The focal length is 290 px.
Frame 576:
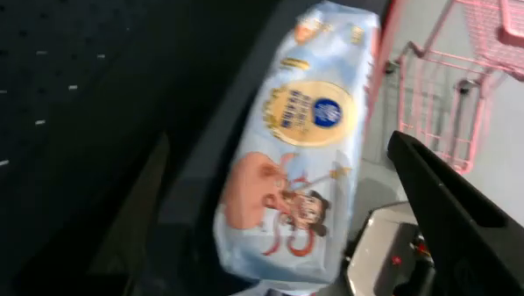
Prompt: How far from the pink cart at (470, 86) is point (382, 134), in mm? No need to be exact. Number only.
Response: 505

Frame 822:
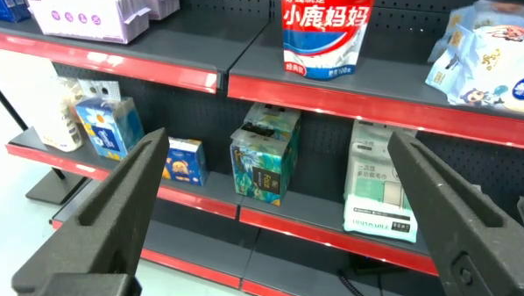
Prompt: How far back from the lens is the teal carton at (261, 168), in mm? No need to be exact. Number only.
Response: 685

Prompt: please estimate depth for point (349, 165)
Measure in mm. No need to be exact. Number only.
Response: 746

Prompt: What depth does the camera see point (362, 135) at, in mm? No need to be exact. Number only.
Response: 774

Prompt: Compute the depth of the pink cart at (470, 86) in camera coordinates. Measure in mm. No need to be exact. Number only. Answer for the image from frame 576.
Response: 1361

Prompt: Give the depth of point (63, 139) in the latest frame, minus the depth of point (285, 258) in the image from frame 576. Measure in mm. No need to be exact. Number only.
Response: 692

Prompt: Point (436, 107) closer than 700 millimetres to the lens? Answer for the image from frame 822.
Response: Yes

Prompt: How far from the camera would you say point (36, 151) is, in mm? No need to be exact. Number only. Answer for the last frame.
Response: 860

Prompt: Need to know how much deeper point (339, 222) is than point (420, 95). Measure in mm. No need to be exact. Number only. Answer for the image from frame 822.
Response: 267

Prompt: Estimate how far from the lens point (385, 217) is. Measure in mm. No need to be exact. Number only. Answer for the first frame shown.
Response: 994

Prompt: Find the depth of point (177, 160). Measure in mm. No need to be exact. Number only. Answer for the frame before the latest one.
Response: 294

